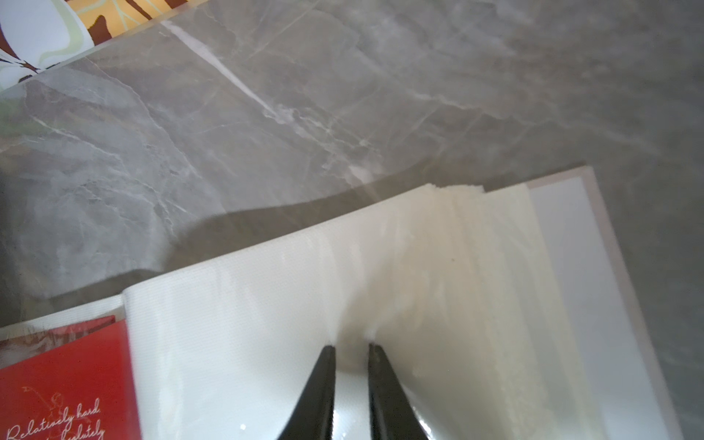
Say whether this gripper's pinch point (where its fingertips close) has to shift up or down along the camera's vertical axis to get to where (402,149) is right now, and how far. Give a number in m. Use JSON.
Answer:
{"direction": "up", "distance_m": 0.080}

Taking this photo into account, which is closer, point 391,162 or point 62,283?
point 391,162

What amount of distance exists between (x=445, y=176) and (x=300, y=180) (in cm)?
6.9

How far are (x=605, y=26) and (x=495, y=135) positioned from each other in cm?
5.2

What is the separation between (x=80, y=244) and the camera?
17.2 centimetres

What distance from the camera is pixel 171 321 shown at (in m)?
0.126

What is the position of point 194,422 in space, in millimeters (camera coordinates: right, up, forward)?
(-76, -92, 119)

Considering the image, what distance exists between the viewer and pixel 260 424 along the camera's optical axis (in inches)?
4.38

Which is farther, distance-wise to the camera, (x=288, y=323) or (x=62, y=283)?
(x=62, y=283)

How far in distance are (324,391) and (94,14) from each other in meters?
0.297

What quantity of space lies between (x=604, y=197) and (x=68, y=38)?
375mm

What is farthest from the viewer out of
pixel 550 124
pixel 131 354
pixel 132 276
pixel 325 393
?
pixel 132 276

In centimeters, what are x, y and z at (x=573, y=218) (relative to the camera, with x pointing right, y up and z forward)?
(8.3, 0.0, 9.1)

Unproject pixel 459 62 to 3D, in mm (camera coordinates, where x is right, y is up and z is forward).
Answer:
(47, 63, 107)

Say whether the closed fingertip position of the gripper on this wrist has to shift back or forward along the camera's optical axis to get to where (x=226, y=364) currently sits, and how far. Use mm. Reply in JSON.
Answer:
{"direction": "forward", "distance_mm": 21}

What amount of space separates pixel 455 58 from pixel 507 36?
2.0 centimetres

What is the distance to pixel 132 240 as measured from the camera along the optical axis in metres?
0.157

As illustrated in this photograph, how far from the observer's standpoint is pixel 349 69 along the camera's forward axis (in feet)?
0.397

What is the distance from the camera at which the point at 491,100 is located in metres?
0.102

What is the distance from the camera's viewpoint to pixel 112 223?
16.3 centimetres

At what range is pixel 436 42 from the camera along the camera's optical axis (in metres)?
0.110

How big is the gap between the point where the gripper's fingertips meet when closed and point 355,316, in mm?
15

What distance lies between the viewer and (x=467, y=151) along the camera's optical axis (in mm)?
103

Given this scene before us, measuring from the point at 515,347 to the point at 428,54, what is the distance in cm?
11.8

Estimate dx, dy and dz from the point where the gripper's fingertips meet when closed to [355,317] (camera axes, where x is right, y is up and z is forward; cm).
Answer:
(0.1, 1.2, 0.8)

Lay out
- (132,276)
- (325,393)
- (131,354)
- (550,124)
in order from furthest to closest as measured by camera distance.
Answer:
1. (132,276)
2. (131,354)
3. (550,124)
4. (325,393)
